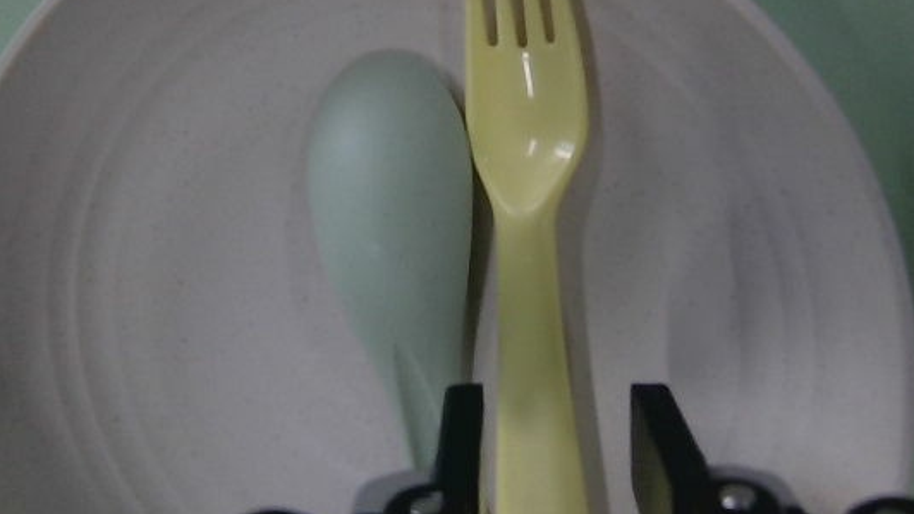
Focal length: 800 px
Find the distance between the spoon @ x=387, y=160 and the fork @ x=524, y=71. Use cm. around 3.3cm
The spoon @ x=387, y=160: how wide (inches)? around 1.2in
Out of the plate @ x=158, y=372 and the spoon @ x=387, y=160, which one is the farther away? the plate
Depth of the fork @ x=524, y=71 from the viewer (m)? around 0.160m
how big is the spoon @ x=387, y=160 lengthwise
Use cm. around 7.2cm
